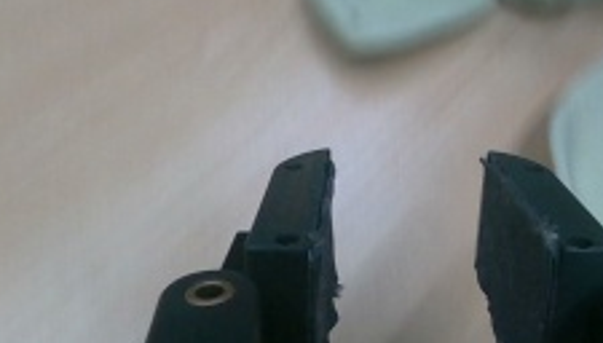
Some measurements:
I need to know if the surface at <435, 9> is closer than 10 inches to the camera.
yes

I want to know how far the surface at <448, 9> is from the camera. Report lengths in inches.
7.8 inches

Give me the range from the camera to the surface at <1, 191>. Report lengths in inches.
6.2 inches

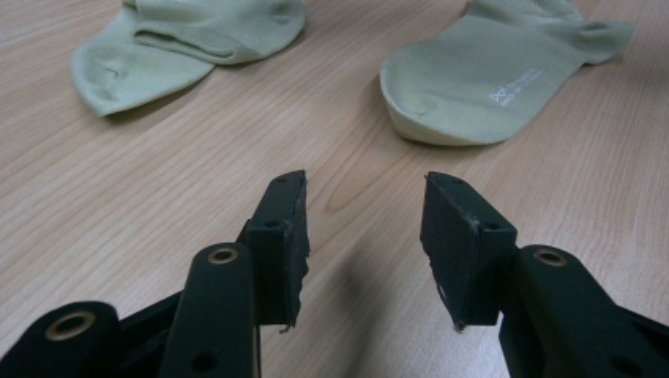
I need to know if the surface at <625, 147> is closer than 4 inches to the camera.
no

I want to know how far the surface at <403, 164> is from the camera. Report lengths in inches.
6.2 inches

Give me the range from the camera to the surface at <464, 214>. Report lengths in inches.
3.1 inches

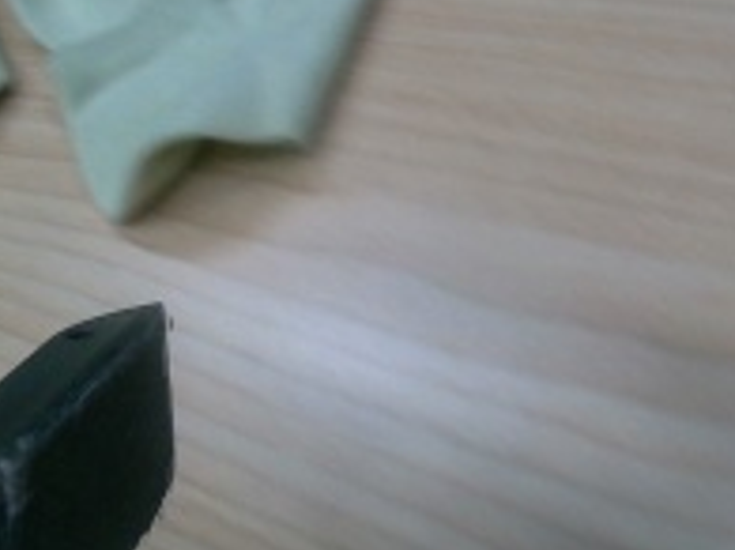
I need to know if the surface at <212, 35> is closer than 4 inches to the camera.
no

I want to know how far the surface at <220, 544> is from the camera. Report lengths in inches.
5.6 inches

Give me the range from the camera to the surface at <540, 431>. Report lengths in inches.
5.6 inches

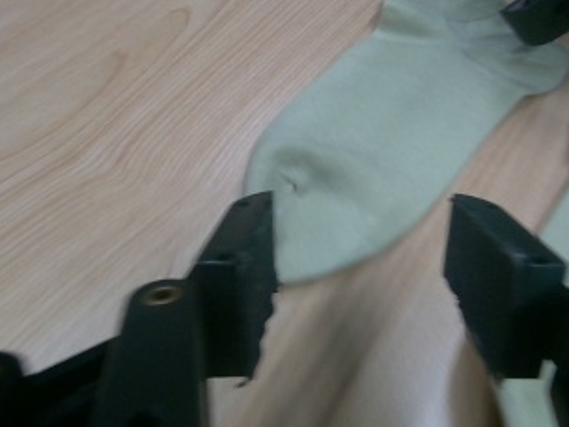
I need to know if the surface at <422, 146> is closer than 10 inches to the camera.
yes

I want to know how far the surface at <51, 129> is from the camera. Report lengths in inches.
7.1 inches

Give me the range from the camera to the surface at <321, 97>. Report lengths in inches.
7.3 inches

